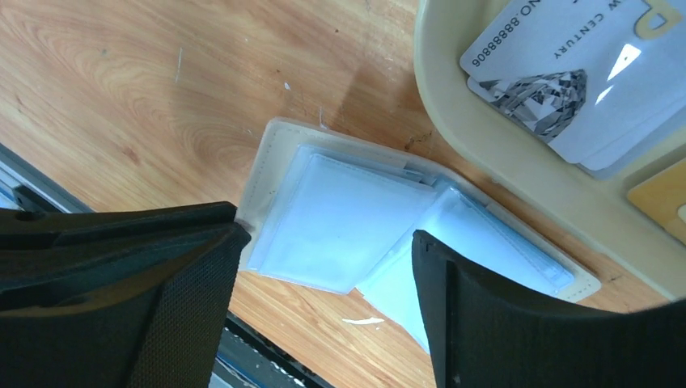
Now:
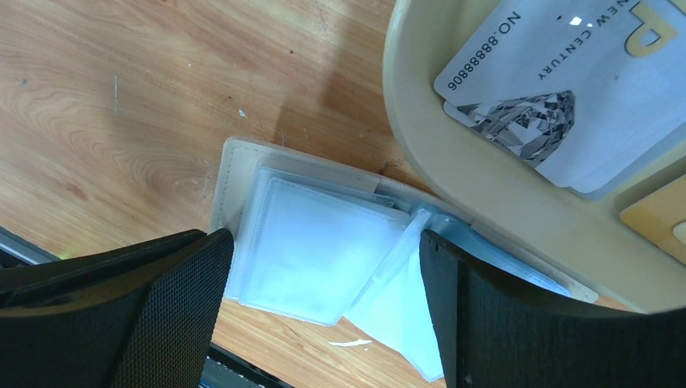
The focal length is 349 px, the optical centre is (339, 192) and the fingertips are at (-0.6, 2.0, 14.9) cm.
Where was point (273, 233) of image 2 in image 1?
[303, 207]
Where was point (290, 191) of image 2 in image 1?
[327, 166]
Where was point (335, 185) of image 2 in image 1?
[369, 161]
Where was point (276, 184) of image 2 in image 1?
[313, 160]
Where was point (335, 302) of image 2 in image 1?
[352, 271]
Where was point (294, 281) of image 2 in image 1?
[317, 252]
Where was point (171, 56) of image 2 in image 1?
[231, 32]
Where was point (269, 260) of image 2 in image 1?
[296, 233]
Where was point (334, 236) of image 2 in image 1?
[362, 209]
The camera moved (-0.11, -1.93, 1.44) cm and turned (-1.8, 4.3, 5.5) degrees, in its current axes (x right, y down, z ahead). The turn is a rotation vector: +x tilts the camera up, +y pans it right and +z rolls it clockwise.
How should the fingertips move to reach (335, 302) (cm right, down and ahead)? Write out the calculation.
Same point in image 1: (352, 271)
Lens distortion: small
Without the rotation = (352, 271) rotated by (1.8, -4.3, -5.5) degrees = (333, 259)
Shift in y = 259 - 302 = -43 px
Pixels from centre = 259 - 192 = 67 px
Depth = (focal length · move down - pixels from centre · move ahead) / shift = (349 · (-1.93) - 67 · 1.44) / (-43) = (-673.57 - 96.48) / (-43) = -770.05 / (-43) = 17.9 cm
Right of the camera = (x - centre x) · depth / focal length = (335 - 339) · 17.9 / 349 = -0.2 cm
Down from the camera = (y - centre y) · depth / focal length = (302 - 192) · 17.9 / 349 = 5.6 cm
From the fingertips = (right, down, depth) - fingertips = (-0.2, 5.6, 17.9) - (-0.6, 2.0, 14.9) = (0.4, 3.6, 3.0) cm
Between the fingers? no
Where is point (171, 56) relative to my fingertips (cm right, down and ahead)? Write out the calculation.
Same point in image 1: (231, 32)
Lens distortion: small
Without the rotation = (231, 32) rotated by (1.8, -4.3, -5.5) degrees = (183, 27)
Shift in y = 27 - 56 = -29 px
Pixels from centre = 27 - 192 = -165 px
Depth = (focal length · move down - pixels from centre · move ahead) / shift = (349 · (-1.93) - (-165) · 1.44) / (-29) = (-673.57 - (-237.6)) / (-29) = -435.97 / (-29) = 15.0 cm
Right of the camera = (x - centre x) · depth / focal length = (171 - 339) · 15.0 / 349 = -7.2 cm
Down from the camera = (y - centre y) · depth / focal length = (56 - 192) · 15.0 / 349 = -5.8 cm
From the fingertips = (right, down, depth) - fingertips = (-7.2, -5.8, 15.0) - (-0.6, 2.0, 14.9) = (-6.6, -7.8, 0.1) cm
Between the fingers? no
